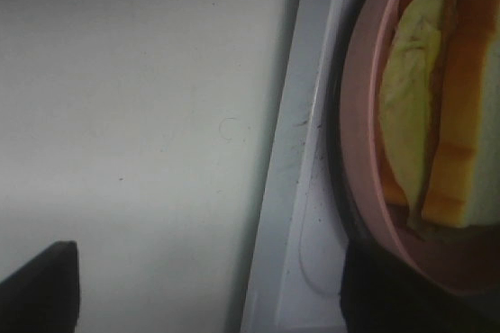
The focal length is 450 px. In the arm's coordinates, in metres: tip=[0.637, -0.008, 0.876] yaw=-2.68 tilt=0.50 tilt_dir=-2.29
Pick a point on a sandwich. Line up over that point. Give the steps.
Sandwich: pixel (450, 111)
Going straight down, the gripper lands at: (94, 175)
Gap right in the picture: about 0.158 m
Gap up in the picture: about 0.034 m
Picture right, in the arm's axes = (cos(yaw), sin(yaw)) = (cos(-2.68), sin(-2.68)) = (-0.895, -0.445)
Picture up, in the arm's axes = (-sin(yaw), cos(yaw)) = (0.445, -0.895)
Move = gap right * picture right + gap up * picture up = 0.158 * (-0.895, -0.445) + 0.034 * (0.445, -0.895) = (-0.126, -0.101) m
Goal = tip + move = (0.637, -0.008) + (-0.126, -0.101) = (0.511, -0.109) m
Length of the move = sqrt((-0.126)^2 + (-0.101)^2) = 0.161 m
Already lined up (within 0.02 m)? 0.161 >= 0.02, so no
